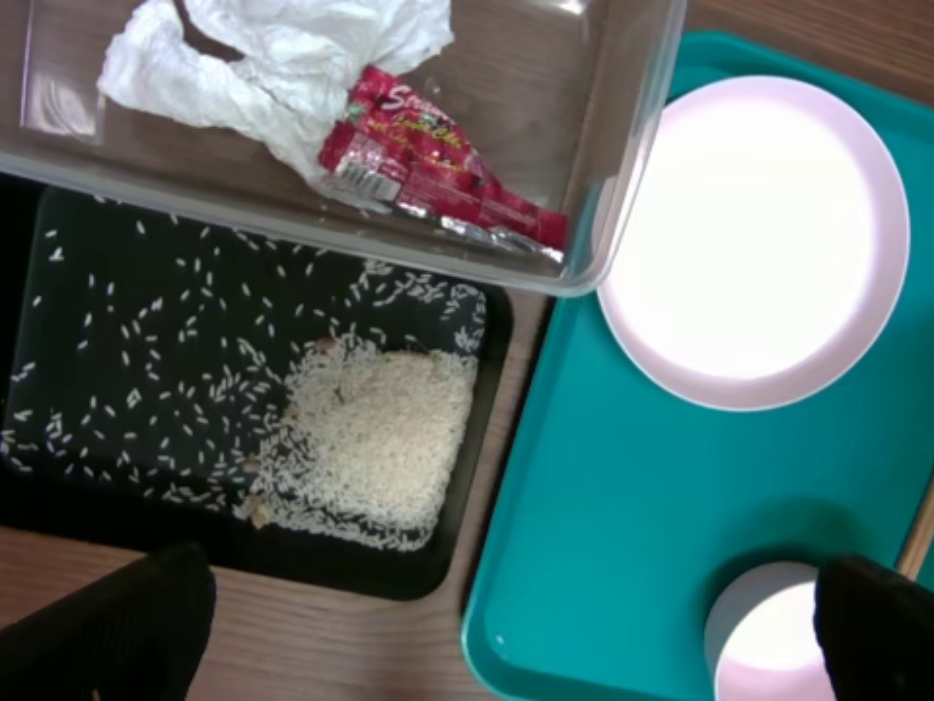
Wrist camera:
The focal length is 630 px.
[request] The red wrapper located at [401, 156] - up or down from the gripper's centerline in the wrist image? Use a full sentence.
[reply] To be aimed dead at the red wrapper located at [401, 156], I should move in my camera view up.
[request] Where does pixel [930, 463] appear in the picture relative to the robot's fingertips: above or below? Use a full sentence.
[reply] Pixel [930, 463] appears above the robot's fingertips in the picture.
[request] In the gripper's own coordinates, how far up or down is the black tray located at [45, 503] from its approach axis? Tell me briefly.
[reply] It's 15.8 cm down.
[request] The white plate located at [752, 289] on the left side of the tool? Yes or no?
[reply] No
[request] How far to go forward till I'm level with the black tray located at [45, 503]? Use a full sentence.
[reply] The forward offset of the black tray located at [45, 503] from the gripper's fingertips along the gripper's axis is 20.7 cm.
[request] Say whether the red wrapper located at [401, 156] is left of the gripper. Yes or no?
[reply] Yes
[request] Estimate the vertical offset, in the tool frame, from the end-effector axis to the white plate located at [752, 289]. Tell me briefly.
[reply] It's 5.9 cm down.
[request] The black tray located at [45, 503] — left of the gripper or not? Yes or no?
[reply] Yes
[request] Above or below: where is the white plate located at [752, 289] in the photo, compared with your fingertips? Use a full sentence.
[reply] In the photo, the white plate located at [752, 289] is above the fingertips.
